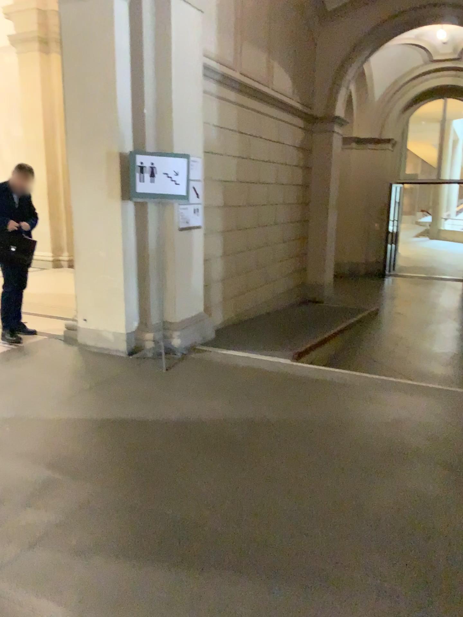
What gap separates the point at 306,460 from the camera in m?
2.95

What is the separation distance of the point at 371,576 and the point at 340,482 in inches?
26.7

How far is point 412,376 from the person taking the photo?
4.38 meters

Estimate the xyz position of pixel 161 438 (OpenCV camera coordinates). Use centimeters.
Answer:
(-44, 82, 318)

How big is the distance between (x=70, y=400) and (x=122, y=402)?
0.39m

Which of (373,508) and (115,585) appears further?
(373,508)

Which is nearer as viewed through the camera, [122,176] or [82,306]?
[122,176]

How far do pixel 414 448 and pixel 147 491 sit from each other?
162 cm

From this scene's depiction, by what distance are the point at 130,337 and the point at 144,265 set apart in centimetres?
69

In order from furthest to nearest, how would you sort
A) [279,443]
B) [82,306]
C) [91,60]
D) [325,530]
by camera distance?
1. [82,306]
2. [91,60]
3. [279,443]
4. [325,530]

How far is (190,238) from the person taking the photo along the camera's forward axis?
482cm

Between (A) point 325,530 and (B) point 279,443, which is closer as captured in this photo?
(A) point 325,530

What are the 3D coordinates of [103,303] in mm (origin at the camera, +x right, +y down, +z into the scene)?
(-1199, -28, 4777)

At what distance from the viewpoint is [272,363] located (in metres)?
4.55

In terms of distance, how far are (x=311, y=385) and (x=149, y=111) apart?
8.90ft

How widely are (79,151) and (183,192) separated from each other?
3.30 feet

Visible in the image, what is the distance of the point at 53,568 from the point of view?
2.08 m

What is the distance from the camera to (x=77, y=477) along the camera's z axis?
8.98 ft

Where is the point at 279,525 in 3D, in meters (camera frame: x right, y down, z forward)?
(0.22, 1.01, 2.37)

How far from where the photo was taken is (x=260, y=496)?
8.49ft

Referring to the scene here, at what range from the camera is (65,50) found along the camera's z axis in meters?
4.43

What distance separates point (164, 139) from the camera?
179 inches

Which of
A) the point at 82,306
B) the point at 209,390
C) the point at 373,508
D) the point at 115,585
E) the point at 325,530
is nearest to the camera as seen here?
the point at 115,585
